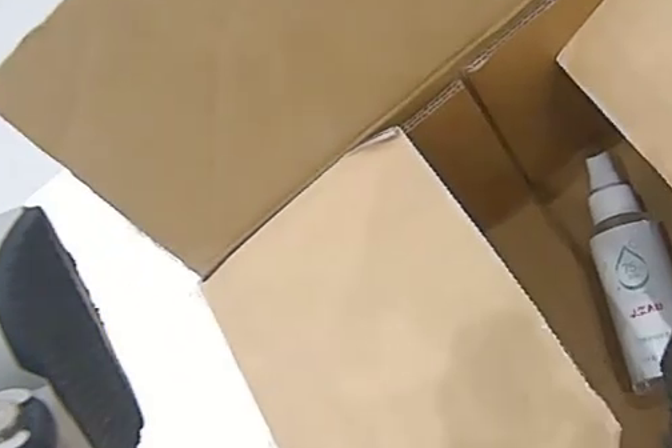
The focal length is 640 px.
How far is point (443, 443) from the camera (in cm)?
23.8
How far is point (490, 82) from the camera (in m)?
0.300
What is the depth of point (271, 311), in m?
0.286
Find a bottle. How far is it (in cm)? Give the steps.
Location: (631, 254)
Endpoints: (599, 279), (670, 258)
Span in pixels = sqrt((670 - 599)^2 + (279 - 258)^2) = 74 px
True span ≈ 4.0 cm
Distance from the camera = focal length * true span / span in pixels = 640 * 4.0 / 74 = 34.6 cm
